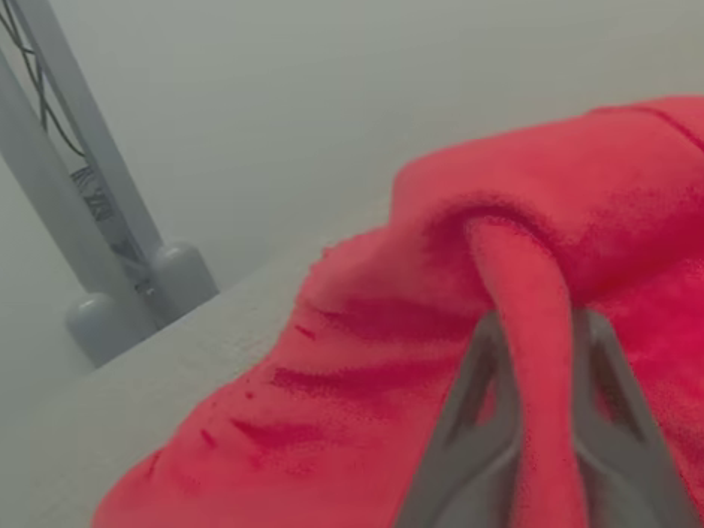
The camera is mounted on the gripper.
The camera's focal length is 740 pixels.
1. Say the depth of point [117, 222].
roughly 65.0 centimetres
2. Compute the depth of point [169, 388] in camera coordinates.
roughly 34.0 centimetres
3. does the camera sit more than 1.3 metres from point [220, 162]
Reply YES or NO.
NO
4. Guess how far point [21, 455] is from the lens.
roughly 33.6 centimetres
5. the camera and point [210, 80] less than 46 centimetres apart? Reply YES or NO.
NO
